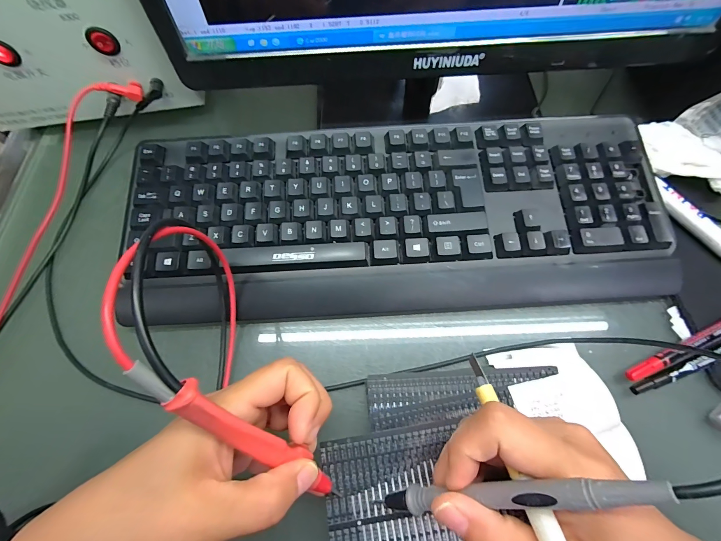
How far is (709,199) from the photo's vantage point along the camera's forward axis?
0.288 m

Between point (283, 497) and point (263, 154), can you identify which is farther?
point (263, 154)

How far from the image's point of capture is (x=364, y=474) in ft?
0.643

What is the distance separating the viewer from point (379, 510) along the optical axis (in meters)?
0.189

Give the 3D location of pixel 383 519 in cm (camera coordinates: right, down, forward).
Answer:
(1.4, 15.0, 18.7)

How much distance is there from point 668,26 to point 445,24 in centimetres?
17.4

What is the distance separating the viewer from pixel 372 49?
25.0cm

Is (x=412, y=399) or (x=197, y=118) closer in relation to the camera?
(x=412, y=399)

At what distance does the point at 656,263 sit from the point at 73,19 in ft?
1.651

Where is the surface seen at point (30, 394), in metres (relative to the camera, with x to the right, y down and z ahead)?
(-0.252, 0.095, 0.238)

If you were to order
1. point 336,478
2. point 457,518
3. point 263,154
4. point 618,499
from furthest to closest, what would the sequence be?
point 263,154 → point 336,478 → point 457,518 → point 618,499

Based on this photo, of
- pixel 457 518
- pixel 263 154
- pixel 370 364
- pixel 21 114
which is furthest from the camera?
pixel 21 114

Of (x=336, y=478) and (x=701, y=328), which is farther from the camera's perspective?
(x=701, y=328)

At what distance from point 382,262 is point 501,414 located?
0.133 m

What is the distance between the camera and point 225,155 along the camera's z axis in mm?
267

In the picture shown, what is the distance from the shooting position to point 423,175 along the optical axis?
0.256 metres

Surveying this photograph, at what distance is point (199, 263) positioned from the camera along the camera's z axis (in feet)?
0.786

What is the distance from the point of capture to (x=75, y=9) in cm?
24.3

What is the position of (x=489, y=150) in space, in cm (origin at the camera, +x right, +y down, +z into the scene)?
(10.9, -10.2, 26.3)

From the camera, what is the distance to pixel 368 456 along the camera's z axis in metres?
0.200

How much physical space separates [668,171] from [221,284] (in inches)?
16.11

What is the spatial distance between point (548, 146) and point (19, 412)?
1.529 feet

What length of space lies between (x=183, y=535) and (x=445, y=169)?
0.899 feet
